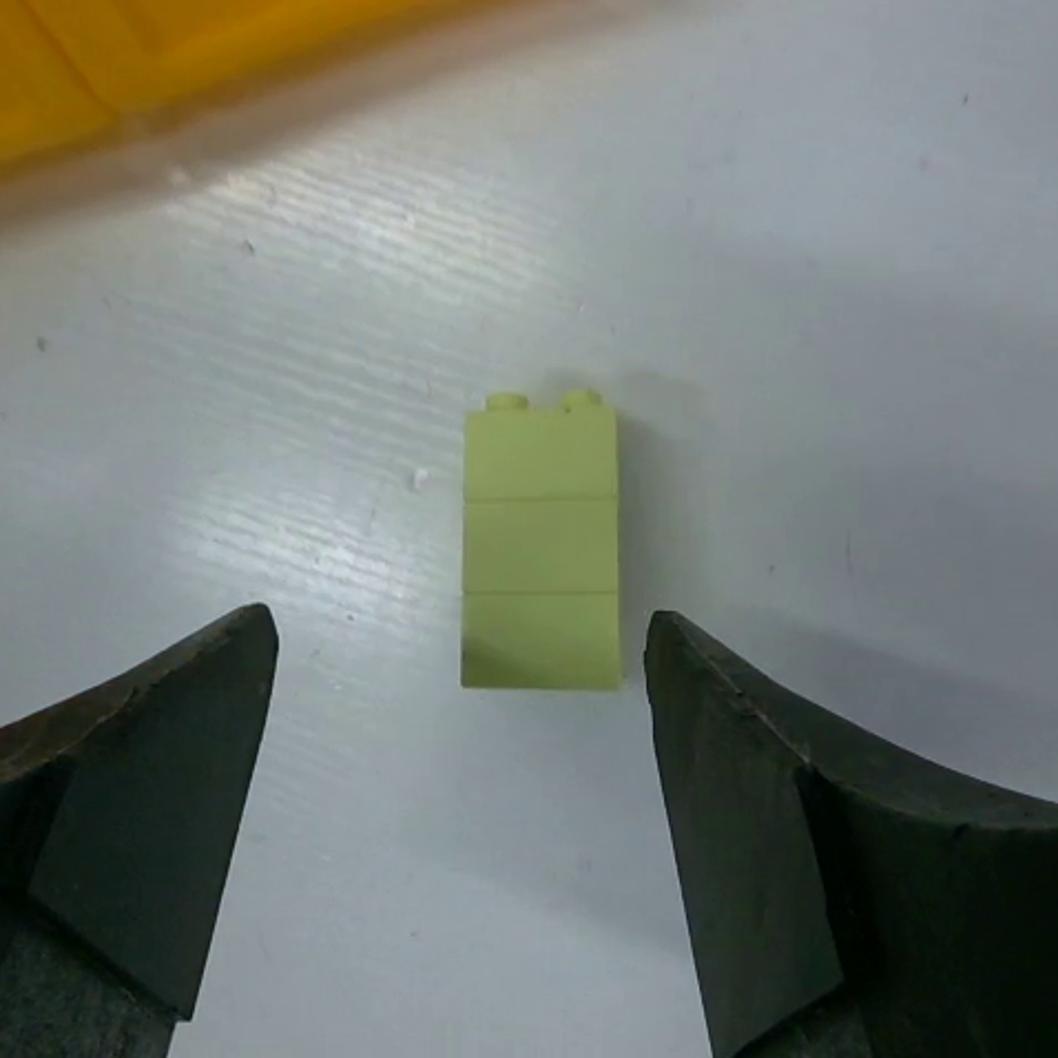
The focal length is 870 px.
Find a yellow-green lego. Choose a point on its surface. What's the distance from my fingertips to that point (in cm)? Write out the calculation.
Where the fingertips would meet: at (455, 630), depth ≈ 14.9 cm
Yellow-green lego: at (541, 461), depth ≈ 17.9 cm
Forward = object depth - fingertip depth = 17.9 - 14.9 = 3.0 cm
Right of the fingertips ≈ 1.6 cm
Down from the fingertips ≈ -3.1 cm
Total distance = √(forward² + right² + down²) = √(3.0² + 1.6² + (-3.1)²) = 4.6 cm
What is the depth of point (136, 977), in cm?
9.5
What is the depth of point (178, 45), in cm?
17.6
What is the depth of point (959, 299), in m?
0.190
